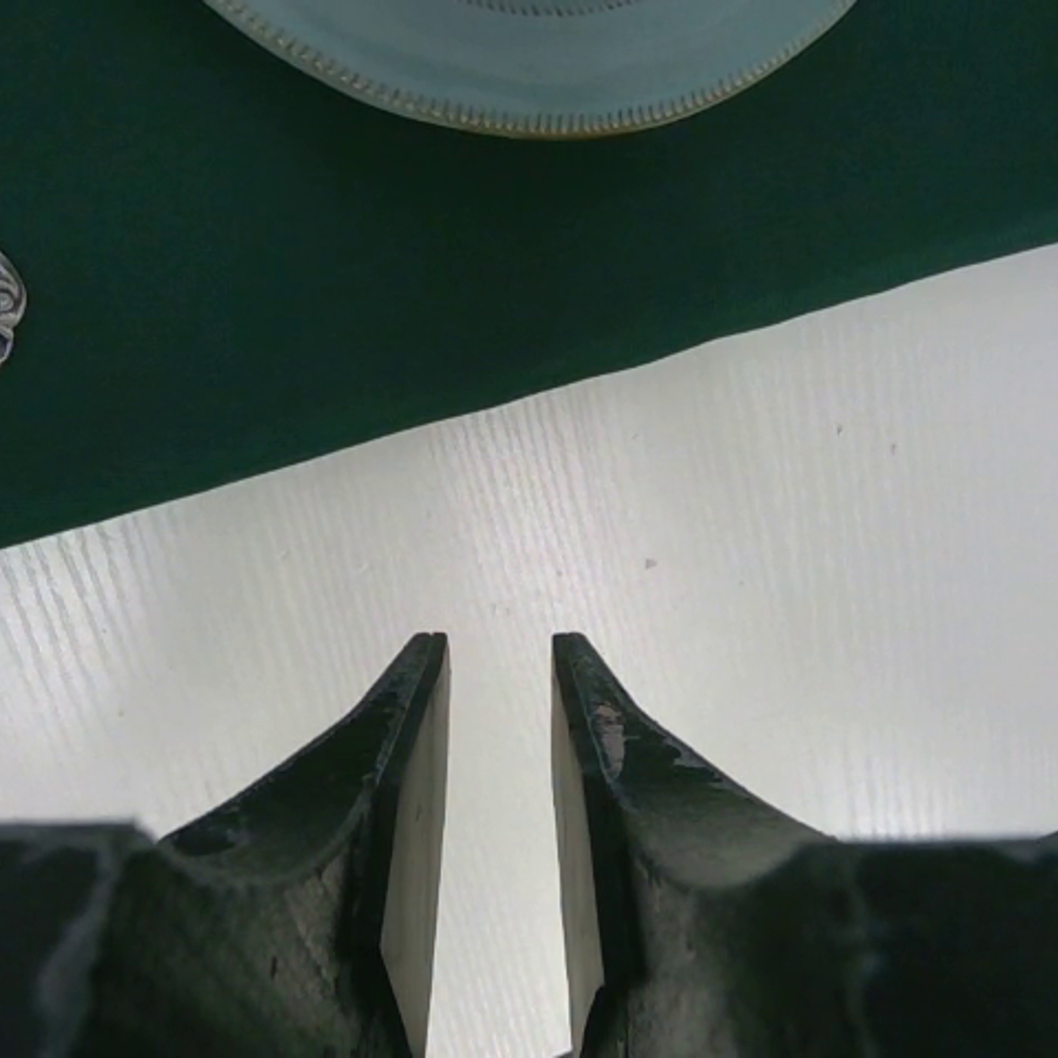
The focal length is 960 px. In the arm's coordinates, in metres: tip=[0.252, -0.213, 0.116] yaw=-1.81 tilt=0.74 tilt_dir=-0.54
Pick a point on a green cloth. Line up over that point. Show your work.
Green cloth: at (322, 274)
Going straight down, the gripper lands at: (395, 531)
Error right in the picture ~ -0.018 m
Error up in the picture ~ 0.064 m
Picture right, in the arm's axes = (cos(yaw), sin(yaw)) = (cos(-1.81), sin(-1.81)) = (-0.237, -0.972)
Picture up, in the arm's axes = (-sin(yaw), cos(yaw)) = (0.972, -0.237)
Move = error right * picture right + error up * picture up = -0.018 * (-0.237, -0.972) + 0.064 * (0.972, -0.237) = (0.066, 0.002) m
New position = tip + move = (0.252, -0.213) + (0.066, 0.002) = (0.318, -0.211) m
Length of the move = sqrt(0.066**2 + 0.002**2) = 0.066 m
Already lined up (within 0.02 m)? 0.066 >= 0.02, so no
